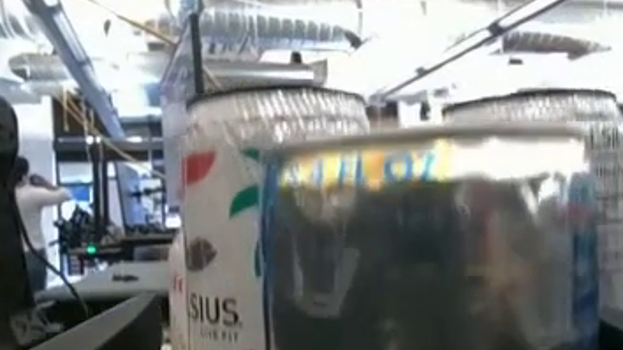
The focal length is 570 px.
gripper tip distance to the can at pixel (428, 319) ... 3.9 centimeters
